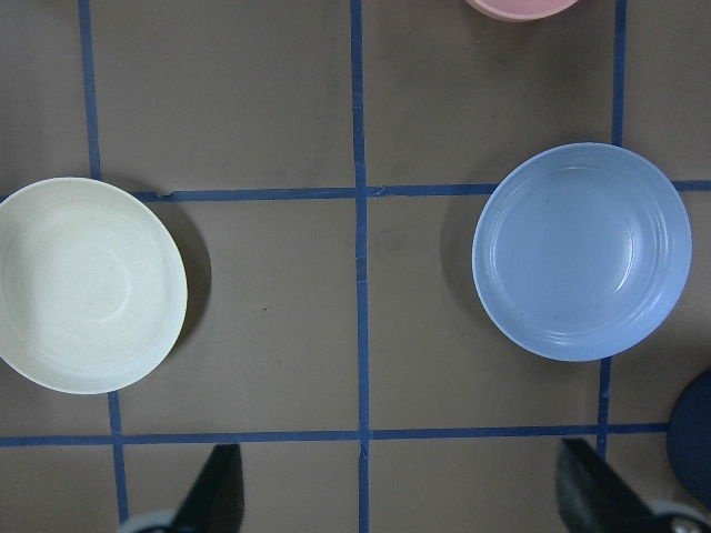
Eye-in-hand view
Input: Should the camera swing right or left to bring the white plate at x=94, y=288 toward the centre of the view?
Output: Left
Input: Using clock directions with 12 straight ahead, is the white plate at x=94, y=288 nearer 9 o'clock or 3 o'clock for someone in front of the camera facing it?
Output: 3 o'clock
